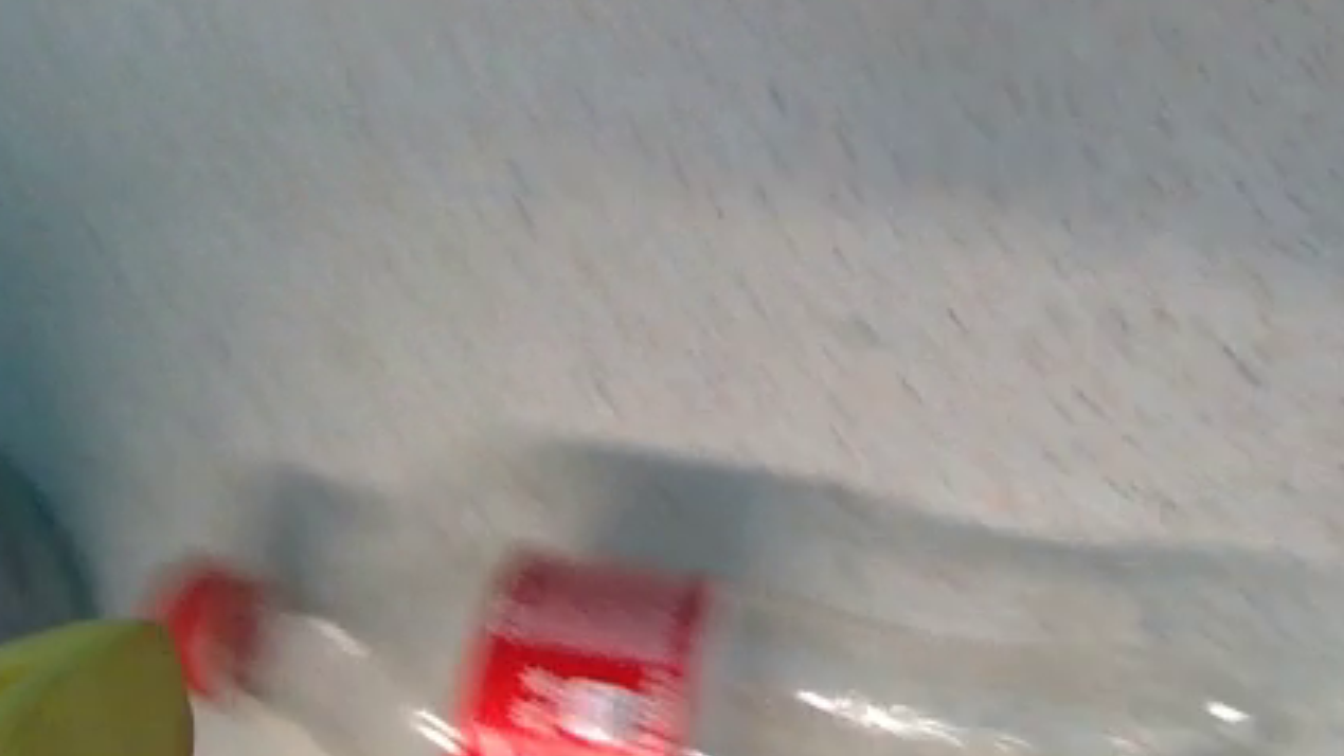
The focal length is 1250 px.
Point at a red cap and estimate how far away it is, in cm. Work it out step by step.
Position in the image: (211, 605)
Edges: (187, 564), (247, 679)
Size in pixels = √((247 - 187)² + (679 - 564)²) = 130 px
True size ≈ 3.3 cm
Depth = focal length · true size / size in pixels = 1250 · 3.3 / 130 = 31.7 cm
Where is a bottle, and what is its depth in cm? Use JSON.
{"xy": [672, 729], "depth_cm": 24.8}
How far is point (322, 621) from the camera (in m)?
0.312
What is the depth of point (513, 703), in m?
0.249
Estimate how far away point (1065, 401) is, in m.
0.319
